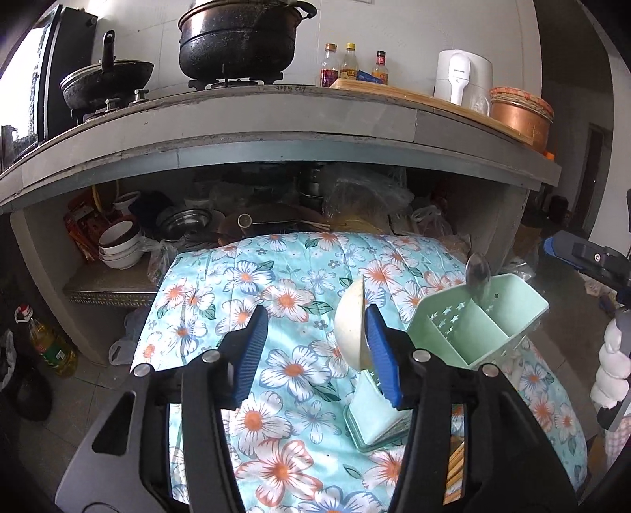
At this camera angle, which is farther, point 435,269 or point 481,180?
point 481,180

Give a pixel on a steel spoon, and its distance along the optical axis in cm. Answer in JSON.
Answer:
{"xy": [477, 274], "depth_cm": 17.7}

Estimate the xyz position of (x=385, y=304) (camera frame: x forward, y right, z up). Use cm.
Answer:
(32.6, 9.7, -7.6)

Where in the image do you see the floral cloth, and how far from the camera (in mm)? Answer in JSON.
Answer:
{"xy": [275, 296], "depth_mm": 323}

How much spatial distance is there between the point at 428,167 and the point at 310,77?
59.2cm

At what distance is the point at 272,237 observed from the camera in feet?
1.37

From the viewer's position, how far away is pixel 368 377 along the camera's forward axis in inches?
5.80

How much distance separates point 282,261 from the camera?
37.6cm

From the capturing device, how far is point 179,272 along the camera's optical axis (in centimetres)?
37.6

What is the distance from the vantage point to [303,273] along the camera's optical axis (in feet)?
1.17

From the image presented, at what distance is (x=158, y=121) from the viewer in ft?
0.82

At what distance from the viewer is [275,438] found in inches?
6.74

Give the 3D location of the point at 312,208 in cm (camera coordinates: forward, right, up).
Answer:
(77.7, -1.4, 13.6)

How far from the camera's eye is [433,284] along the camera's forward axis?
1.169 ft

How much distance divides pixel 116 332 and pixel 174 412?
86.6cm

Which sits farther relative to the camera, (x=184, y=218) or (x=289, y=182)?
(x=289, y=182)

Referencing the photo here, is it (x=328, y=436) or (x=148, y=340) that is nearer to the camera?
(x=328, y=436)

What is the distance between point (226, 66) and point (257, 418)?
0.55m

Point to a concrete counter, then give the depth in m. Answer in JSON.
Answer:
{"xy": [275, 118], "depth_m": 0.289}

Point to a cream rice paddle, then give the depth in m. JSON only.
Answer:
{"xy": [351, 327], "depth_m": 0.119}

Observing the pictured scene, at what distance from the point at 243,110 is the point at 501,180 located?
0.59m

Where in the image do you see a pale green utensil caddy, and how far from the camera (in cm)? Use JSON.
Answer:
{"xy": [478, 327], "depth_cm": 18.0}
